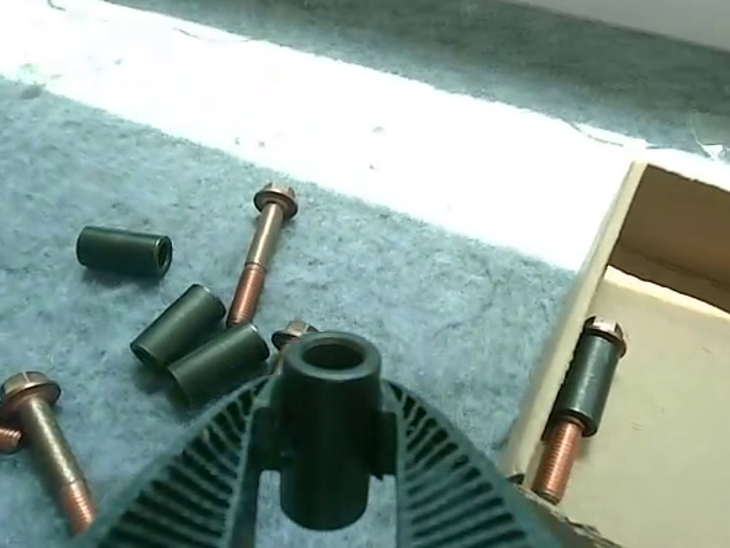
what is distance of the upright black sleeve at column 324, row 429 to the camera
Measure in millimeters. Estimated at 113 mm.
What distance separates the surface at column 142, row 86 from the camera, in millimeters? I'd say 343 mm.
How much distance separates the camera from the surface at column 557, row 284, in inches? It's roughly 11 in from the lens.
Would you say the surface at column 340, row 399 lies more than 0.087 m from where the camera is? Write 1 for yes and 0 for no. 1
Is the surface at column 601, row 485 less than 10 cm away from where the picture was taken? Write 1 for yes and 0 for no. 0
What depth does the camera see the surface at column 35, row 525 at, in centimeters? Estimated at 19 cm.
